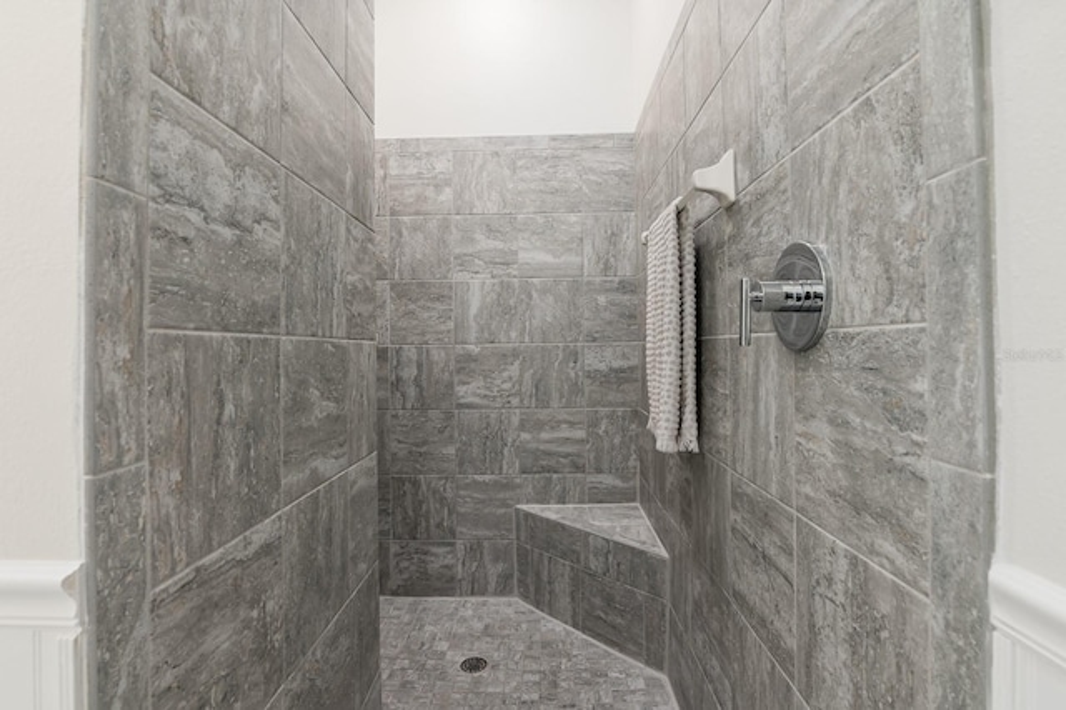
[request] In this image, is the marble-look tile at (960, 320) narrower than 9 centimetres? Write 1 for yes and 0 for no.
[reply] 1
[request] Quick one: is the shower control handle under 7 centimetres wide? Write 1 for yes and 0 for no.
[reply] 0
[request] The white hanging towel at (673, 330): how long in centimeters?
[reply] 58.5 centimetres
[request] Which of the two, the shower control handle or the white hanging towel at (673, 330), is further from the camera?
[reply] The white hanging towel
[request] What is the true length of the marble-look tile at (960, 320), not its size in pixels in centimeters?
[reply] 32.0 centimetres
